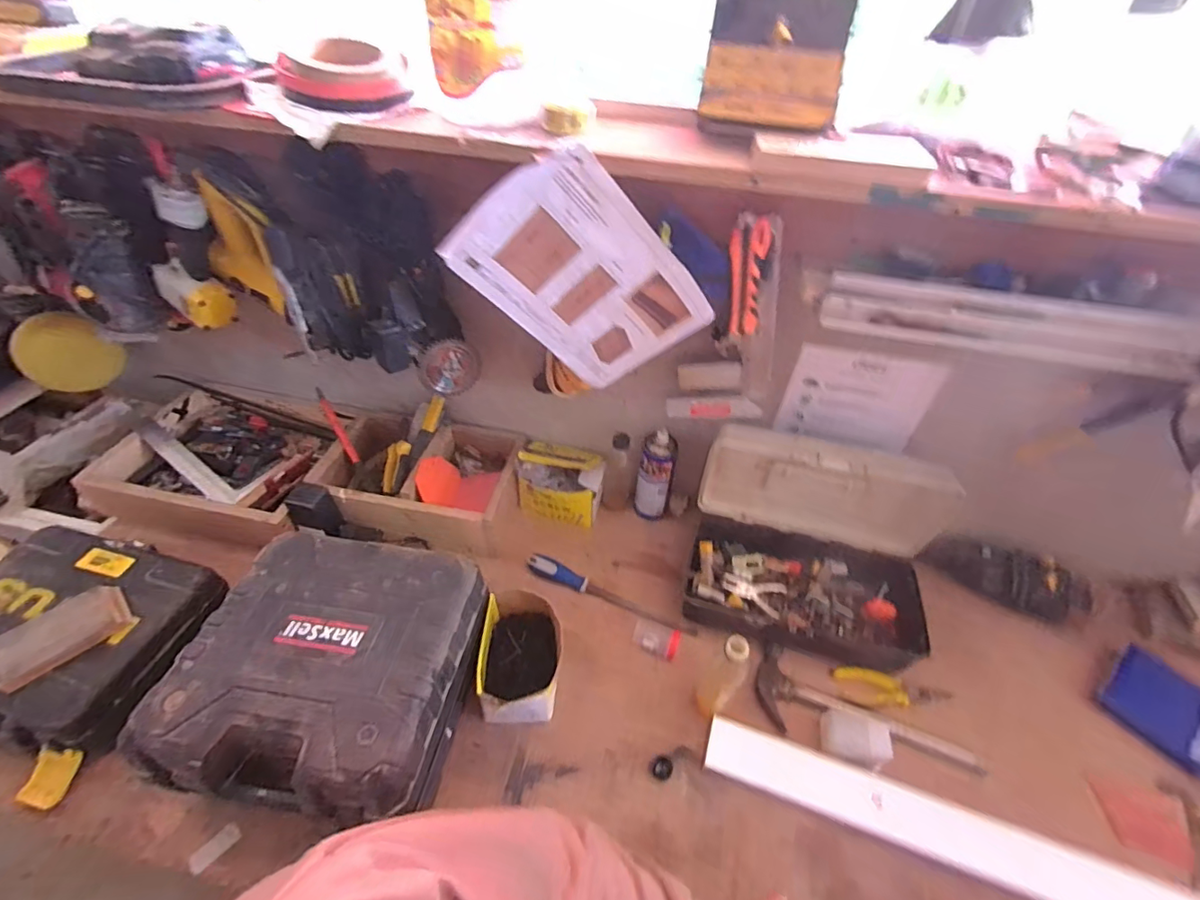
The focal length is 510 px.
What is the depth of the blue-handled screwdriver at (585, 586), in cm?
87.3
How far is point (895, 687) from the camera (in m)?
0.77
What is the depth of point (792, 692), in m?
0.72
